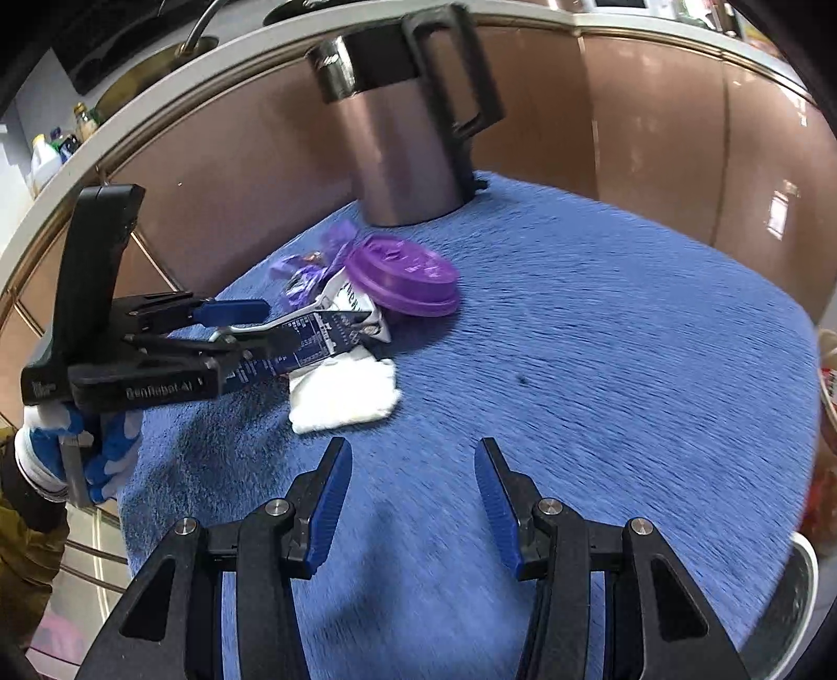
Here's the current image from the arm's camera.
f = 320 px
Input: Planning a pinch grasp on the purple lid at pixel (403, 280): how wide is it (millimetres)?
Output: 83 mm
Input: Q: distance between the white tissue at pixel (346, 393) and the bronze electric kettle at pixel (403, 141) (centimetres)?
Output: 26.1 cm
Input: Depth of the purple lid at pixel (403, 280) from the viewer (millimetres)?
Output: 194 mm
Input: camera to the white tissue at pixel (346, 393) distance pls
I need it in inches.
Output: 7.4 in
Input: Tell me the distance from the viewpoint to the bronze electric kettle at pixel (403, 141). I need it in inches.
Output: 10.8 in
